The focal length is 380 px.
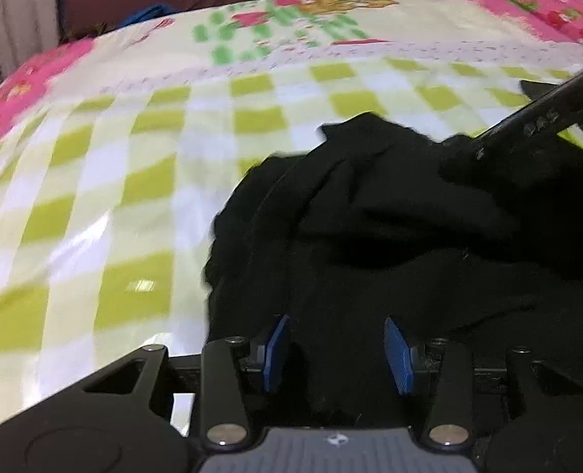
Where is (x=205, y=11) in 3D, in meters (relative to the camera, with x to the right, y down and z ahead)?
(-0.269, -0.650, 0.945)

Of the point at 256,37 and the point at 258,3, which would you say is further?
the point at 258,3

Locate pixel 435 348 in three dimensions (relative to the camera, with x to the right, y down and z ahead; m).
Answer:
(0.041, 0.033, 0.101)

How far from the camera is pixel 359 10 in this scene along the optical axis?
0.776 meters

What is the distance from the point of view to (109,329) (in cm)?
21.0

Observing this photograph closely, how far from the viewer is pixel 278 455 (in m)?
0.056

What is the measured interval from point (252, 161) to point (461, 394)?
0.278 metres

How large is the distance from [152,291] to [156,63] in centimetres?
52.9

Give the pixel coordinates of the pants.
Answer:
(435, 237)

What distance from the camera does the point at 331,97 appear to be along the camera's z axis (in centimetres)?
42.1

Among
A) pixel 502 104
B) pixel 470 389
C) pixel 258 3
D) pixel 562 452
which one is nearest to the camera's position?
pixel 562 452

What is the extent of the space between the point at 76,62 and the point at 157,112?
2.047ft

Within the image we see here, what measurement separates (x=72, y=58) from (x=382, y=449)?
43.86 inches

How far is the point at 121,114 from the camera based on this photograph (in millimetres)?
404

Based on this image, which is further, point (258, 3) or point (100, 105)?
point (258, 3)

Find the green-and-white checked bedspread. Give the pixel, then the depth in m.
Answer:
[105,186], 0.312 m

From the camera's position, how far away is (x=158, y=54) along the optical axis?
645 millimetres

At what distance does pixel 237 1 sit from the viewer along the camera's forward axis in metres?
1.713

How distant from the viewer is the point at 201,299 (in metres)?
0.219
